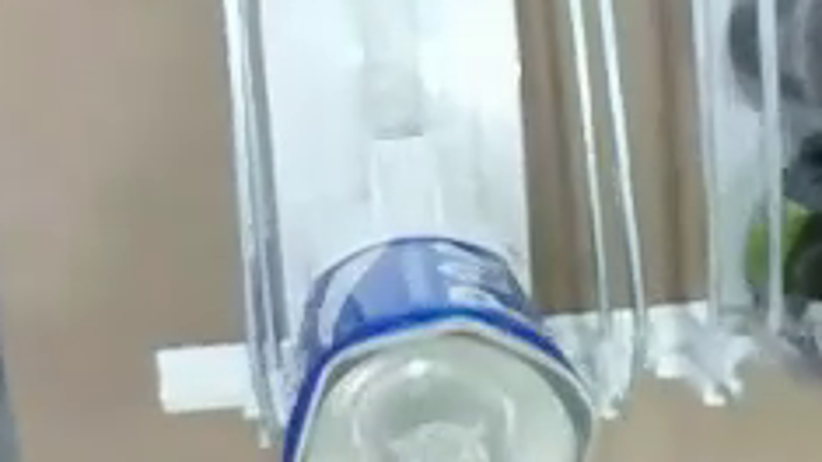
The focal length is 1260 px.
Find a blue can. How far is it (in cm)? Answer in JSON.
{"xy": [445, 418], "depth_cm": 19.5}
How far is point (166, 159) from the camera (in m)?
0.33
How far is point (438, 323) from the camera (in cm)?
19.4
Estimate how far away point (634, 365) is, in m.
0.34
